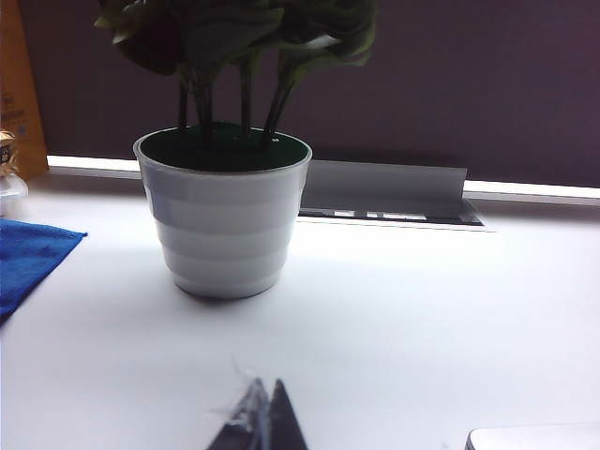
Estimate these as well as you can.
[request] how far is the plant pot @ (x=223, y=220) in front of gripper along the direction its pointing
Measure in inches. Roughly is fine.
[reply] Still 10 inches.
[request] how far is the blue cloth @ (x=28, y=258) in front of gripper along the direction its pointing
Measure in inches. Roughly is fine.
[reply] Still 12 inches.
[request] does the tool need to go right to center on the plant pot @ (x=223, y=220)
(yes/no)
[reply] No.
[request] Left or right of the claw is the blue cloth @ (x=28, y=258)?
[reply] Left, judging by the image.
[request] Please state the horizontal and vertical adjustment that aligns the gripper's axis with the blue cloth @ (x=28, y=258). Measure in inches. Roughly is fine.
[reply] Move 11 inches left and 6 inches down.
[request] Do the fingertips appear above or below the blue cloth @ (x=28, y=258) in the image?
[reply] In the image, the fingertips are below the blue cloth @ (x=28, y=258).
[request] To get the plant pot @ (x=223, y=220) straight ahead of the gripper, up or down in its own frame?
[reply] Move the gripper down.
